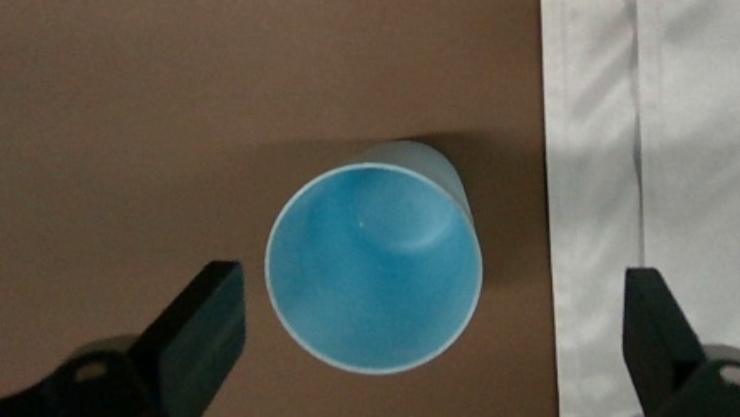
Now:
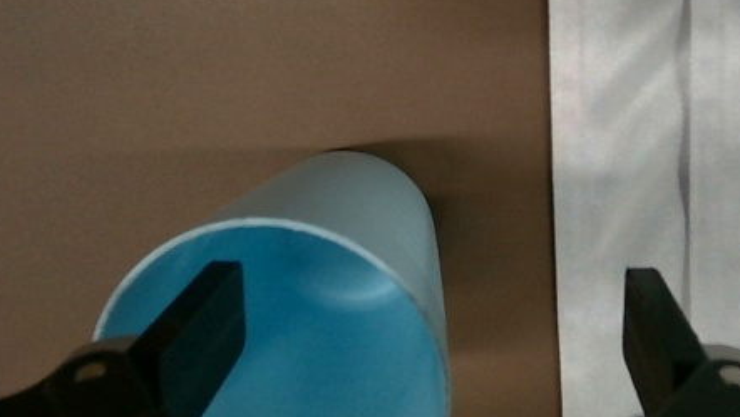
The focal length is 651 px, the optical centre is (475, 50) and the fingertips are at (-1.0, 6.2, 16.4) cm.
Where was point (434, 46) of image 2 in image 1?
[464, 67]
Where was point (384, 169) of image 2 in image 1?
[428, 153]
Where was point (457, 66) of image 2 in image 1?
[480, 81]
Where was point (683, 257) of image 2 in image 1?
[639, 215]
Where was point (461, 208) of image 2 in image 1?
[482, 179]
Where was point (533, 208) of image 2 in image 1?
[533, 180]
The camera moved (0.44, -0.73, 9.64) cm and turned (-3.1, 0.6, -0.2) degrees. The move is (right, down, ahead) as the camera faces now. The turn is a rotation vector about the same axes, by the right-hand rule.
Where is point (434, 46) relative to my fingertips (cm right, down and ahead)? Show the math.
Same point in image 1: (464, 67)
Lens distortion: small
Corrected for the turn = (464, 67) rotated by (3.1, -0.6, 0.2) degrees = (457, 32)
Parallax in x = 457 - 434 = 23 px
Pixels from centre = 457 - 475 = -18 px
Depth = (focal length * move right - pixels from centre * move ahead) / parallax = (651 * 0.44 - (-18) * 9.64) / 23 = (286.44 - (-173.52)) / 23 = 459.96 / 23 = 20.0 cm
Right of the camera = (x - centre x) * depth / focal length = (434 - 475) * 20.0 / 651 = -1.3 cm
Down from the camera = (y - centre y) * depth / focal length = (46 - 50) * 20.0 / 651 = -0.1 cm
From the fingertips = (right, down, depth) - fingertips = (-1.3, -0.1, 20.0) - (-1.0, 6.2, 16.4) = (-0.3, -6.3, 3.6) cm
Between the fingers? no
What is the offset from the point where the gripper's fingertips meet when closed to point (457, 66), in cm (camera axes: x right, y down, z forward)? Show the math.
Same point in image 1: (480, 81)
Lens distortion: small
Corrected for the turn = (480, 81) rotated by (3.1, -0.6, 0.2) degrees = (473, 46)
Parallax in y = 46 - 66 = -20 px
Pixels from centre = 46 - 50 = -4 px
Depth = (focal length * move down - pixels from centre * move ahead) / parallax = (651 * (-0.73) - (-4) * 9.64) / (-20) = (-475.23 - (-38.56)) / (-20) = -436.67 / (-20) = 21.8 cm
Right of the camera = (x - centre x) * depth / focal length = (457 - 475) * 21.8 / 651 = -0.6 cm
Down from the camera = (y - centre y) * depth / focal length = (66 - 50) * 21.8 / 651 = 0.5 cm
From the fingertips = (right, down, depth) - fingertips = (-0.6, 0.5, 21.8) - (-1.0, 6.2, 16.4) = (0.4, -5.7, 5.4) cm
Between the fingers? no
